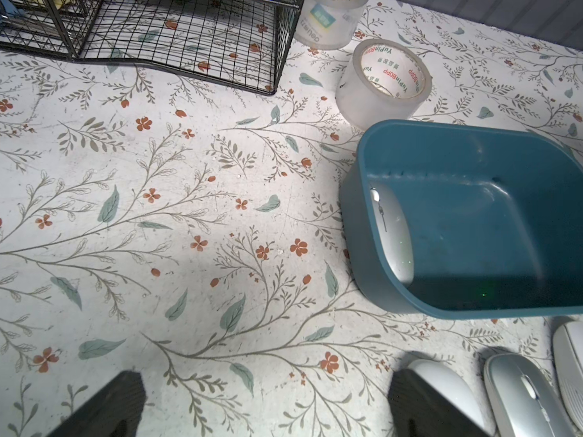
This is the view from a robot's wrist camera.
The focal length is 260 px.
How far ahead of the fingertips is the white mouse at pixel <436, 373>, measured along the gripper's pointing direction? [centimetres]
7.8 centimetres
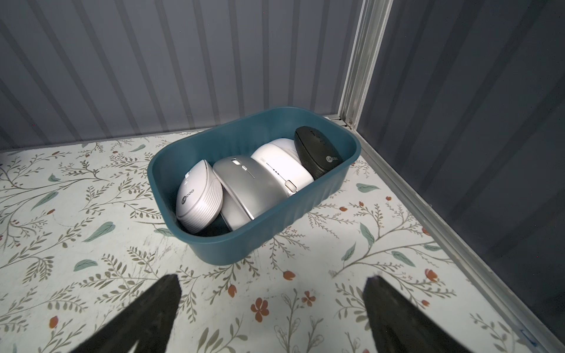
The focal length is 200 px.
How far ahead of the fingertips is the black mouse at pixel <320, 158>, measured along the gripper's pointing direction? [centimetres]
18.0 centimetres
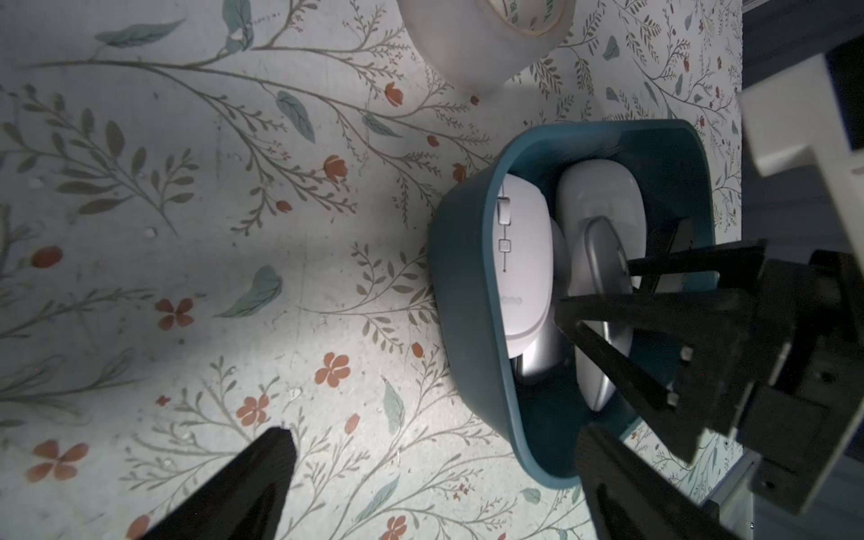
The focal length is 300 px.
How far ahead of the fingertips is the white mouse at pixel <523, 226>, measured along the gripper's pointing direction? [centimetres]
9.0 centimetres
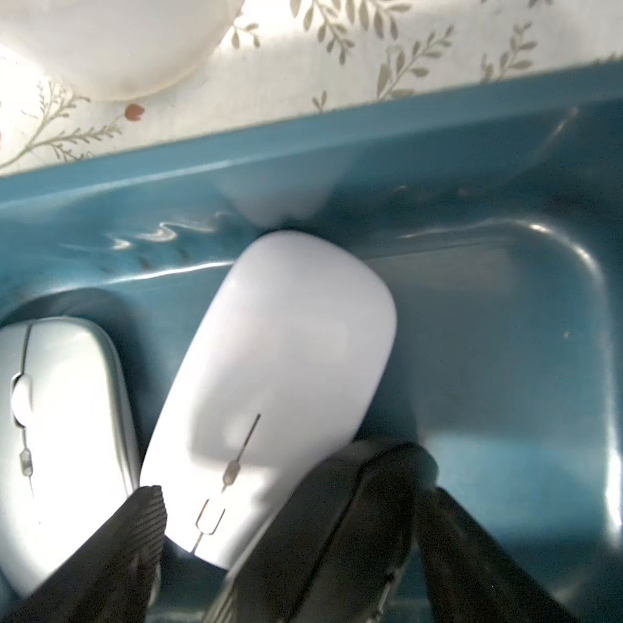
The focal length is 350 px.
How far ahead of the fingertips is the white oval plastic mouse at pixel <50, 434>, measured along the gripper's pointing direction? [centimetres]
2.2 centimetres
